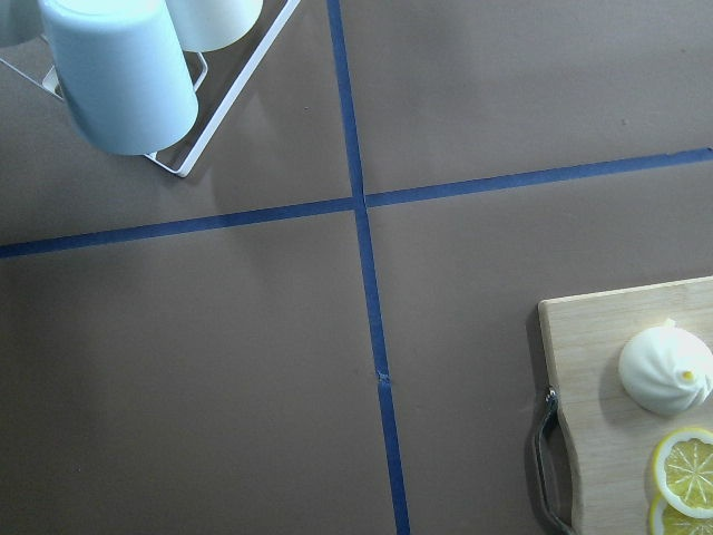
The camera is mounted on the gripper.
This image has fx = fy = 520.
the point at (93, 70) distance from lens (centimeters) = 26.7
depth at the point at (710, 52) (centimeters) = 39.2
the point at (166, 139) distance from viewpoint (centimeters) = 31.0
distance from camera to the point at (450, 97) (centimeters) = 39.9
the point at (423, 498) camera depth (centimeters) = 38.1
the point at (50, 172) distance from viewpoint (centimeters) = 40.8
